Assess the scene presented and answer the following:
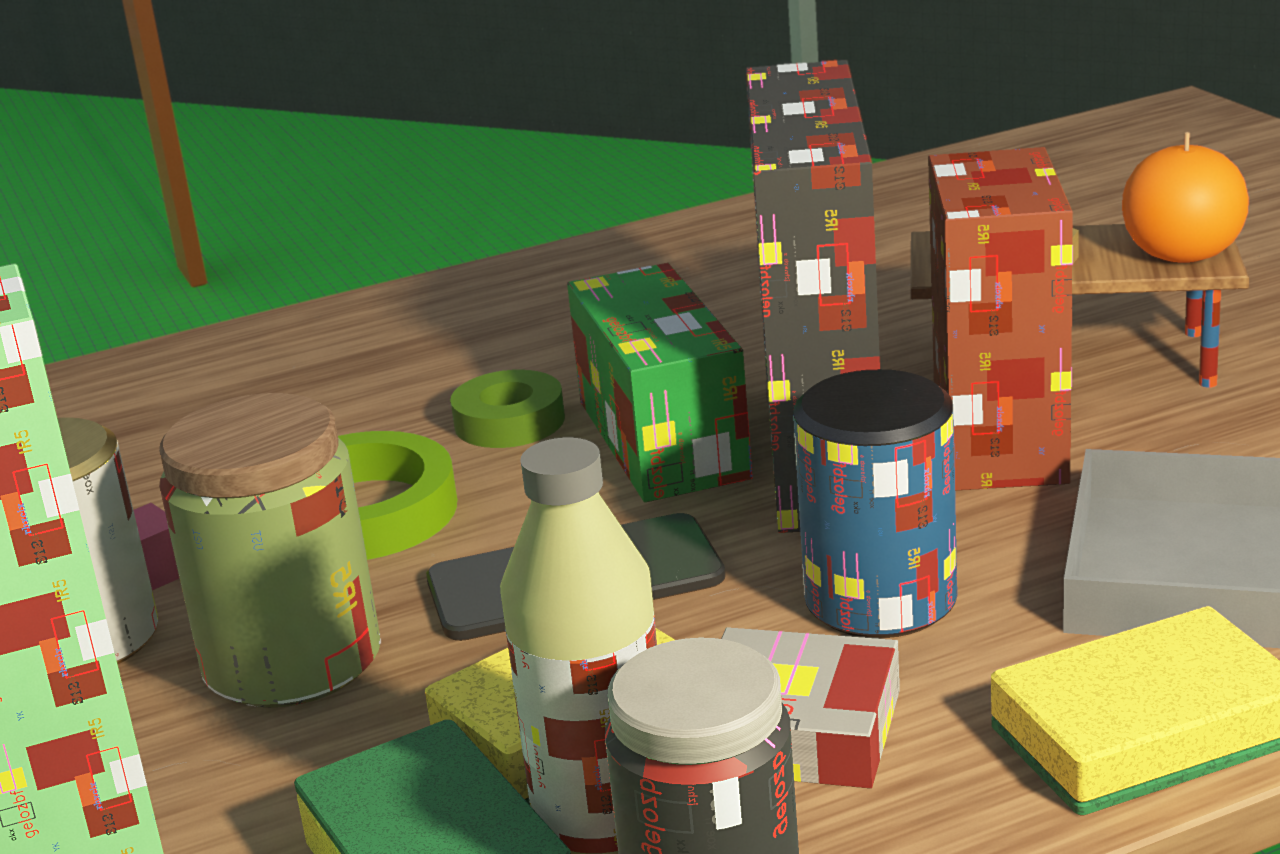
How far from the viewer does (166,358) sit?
132.8cm

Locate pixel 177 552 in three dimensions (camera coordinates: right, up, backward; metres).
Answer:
(-0.213, -0.058, -0.925)

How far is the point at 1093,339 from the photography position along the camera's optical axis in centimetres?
122.7

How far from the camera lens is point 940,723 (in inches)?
34.99

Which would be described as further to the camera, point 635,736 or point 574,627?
point 574,627

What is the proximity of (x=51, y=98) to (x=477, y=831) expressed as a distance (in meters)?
4.451

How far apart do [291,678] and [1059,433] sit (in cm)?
41.7

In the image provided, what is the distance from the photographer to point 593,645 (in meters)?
0.762

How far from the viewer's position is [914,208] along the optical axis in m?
1.450

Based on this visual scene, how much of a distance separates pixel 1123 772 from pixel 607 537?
23.9 cm

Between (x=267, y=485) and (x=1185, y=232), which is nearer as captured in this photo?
(x=267, y=485)

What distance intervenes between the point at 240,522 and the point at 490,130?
356.0cm

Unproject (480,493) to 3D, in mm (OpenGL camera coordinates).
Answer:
(-89, -37, -1120)

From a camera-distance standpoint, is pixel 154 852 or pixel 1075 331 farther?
pixel 1075 331

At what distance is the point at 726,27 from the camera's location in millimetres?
4027

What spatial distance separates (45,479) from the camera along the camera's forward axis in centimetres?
65.2

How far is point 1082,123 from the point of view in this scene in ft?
5.190
